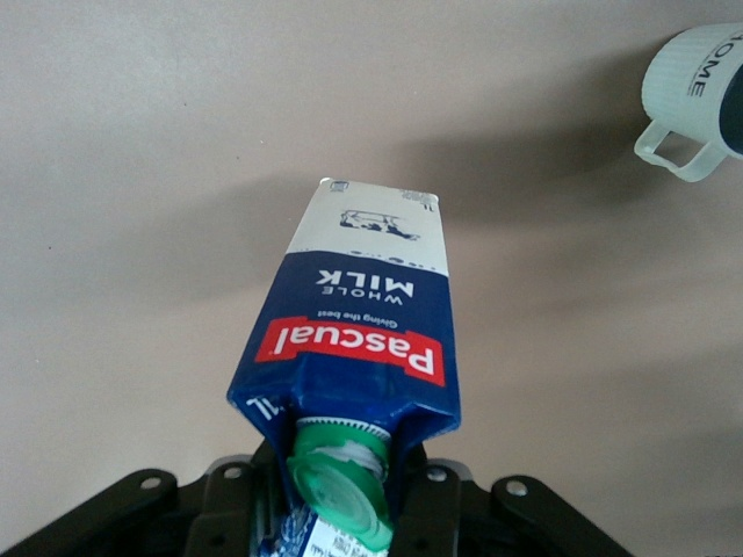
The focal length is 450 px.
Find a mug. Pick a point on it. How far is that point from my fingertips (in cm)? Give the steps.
Where the fingertips would meet: pixel (346, 453), depth ~ 16.4 cm
Mug: pixel (692, 84), depth ~ 30.5 cm
Forward = object depth - fingertip depth = 30.5 - 16.4 = 14.1 cm
Right of the fingertips ~ 22.7 cm
Down from the fingertips ~ -19.9 cm
Total distance = sqrt(forward**2 + right**2 + down**2) = sqrt(14.1**2 + 22.7**2 + (-19.9)**2) = 33.3 cm
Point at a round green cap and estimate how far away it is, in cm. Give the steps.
Pixel: (339, 487)
Edges: (299, 490), (381, 485)
Apparent size = sqrt((381 - 299)**2 + (490 - 485)**2) = 82 px
True size ~ 2.3 cm
Distance = focal length * true size / apparent size = 450 * 2.3 / 82 = 12.6 cm
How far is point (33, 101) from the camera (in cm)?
37.0
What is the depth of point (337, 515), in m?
0.123
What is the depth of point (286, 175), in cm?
40.3
